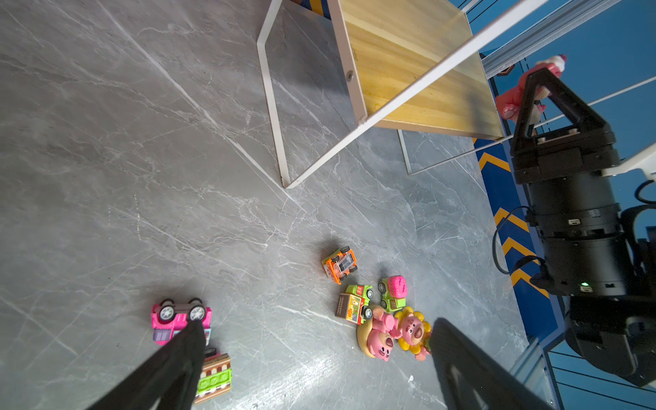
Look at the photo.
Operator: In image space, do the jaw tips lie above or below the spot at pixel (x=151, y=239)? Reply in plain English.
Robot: In the picture, the jaw tips are below the spot at pixel (x=151, y=239).
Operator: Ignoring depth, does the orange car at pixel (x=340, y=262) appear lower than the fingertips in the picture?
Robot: No.
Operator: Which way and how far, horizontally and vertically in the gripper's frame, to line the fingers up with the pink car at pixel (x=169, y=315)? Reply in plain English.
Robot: Go 12.2 centimeters left and 7.6 centimeters down.
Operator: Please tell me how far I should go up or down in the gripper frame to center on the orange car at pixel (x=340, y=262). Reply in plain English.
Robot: It's 11.0 centimeters down.
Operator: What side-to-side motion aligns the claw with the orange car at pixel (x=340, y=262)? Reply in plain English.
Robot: My estimate is 2.9 centimeters right.
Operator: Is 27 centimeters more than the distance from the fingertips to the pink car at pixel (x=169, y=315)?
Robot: yes
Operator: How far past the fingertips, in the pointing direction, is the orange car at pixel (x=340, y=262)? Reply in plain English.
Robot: Roughly 16.8 centimeters.
